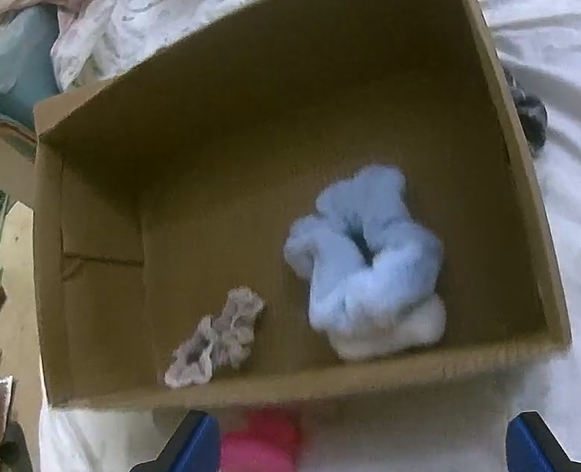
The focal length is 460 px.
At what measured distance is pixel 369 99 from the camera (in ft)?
0.932

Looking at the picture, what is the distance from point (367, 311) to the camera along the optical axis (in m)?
0.207

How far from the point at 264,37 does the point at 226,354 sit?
0.184m

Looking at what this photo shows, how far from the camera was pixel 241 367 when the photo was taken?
0.281 m

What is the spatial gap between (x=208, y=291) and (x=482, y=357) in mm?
210

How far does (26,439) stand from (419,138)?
1488mm

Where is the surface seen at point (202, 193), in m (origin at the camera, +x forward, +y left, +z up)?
(0.338, 0.066, 0.032)

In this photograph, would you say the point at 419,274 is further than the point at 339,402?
No

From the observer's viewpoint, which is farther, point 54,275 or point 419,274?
point 54,275

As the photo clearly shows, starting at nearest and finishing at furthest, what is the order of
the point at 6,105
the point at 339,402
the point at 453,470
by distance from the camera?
the point at 453,470
the point at 339,402
the point at 6,105

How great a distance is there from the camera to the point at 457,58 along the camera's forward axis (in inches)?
10.03

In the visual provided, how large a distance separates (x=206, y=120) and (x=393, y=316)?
0.193 meters

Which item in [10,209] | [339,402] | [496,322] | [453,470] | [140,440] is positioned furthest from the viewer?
[10,209]

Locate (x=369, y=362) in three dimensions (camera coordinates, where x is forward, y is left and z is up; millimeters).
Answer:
(223, -39, -64)

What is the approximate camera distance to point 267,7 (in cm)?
21.2

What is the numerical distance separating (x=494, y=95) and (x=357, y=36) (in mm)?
106

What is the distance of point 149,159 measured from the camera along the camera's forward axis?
35.6 cm

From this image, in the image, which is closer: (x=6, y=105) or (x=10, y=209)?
(x=6, y=105)

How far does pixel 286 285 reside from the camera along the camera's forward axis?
0.947ft

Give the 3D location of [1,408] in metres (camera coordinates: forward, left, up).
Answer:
(1.317, 1.057, -0.548)

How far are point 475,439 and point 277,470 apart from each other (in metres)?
0.108

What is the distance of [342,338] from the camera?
0.748 ft

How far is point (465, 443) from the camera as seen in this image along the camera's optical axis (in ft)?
0.665
